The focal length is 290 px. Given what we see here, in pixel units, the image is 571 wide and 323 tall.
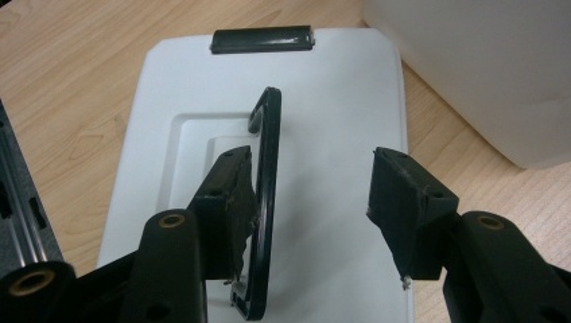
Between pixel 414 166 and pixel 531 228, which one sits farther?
pixel 531 228

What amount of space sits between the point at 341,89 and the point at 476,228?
12.8cm

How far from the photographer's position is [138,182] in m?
0.181

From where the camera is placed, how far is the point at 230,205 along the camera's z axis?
7.7cm

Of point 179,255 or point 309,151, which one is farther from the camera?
point 309,151

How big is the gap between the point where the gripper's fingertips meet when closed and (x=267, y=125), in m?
0.036

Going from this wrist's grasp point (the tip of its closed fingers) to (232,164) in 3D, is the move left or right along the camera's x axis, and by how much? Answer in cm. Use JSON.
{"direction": "left", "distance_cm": 2.6}

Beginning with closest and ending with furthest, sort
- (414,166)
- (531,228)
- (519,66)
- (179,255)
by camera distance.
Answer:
(179,255), (414,166), (519,66), (531,228)

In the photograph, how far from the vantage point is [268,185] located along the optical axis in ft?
0.365

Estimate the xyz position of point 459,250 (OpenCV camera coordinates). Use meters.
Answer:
(0.041, 0.021, 0.068)

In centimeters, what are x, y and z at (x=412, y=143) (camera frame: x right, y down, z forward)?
(8.2, -1.2, 18.7)

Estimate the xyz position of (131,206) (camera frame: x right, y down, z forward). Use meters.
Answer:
(-0.094, 0.027, 0.178)

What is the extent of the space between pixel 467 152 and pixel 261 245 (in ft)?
0.466

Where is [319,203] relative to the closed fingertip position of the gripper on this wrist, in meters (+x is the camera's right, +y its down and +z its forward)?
(0.010, 0.016, 0.051)

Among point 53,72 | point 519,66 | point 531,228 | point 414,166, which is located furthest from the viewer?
point 53,72

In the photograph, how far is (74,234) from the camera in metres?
0.207

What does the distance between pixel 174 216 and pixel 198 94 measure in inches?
5.30

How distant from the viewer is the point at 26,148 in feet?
0.769

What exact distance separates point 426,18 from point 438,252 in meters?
0.133

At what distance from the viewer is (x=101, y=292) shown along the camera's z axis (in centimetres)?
6.4

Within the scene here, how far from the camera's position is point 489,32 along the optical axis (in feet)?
0.425

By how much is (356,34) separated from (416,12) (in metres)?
0.039

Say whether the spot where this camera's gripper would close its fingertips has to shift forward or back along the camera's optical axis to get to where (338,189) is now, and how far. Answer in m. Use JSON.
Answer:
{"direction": "forward", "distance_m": 0.051}

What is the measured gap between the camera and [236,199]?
82 millimetres

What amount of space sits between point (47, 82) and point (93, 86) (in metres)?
0.047

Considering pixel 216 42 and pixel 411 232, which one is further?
pixel 216 42

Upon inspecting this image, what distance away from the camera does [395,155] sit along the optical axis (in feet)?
0.316
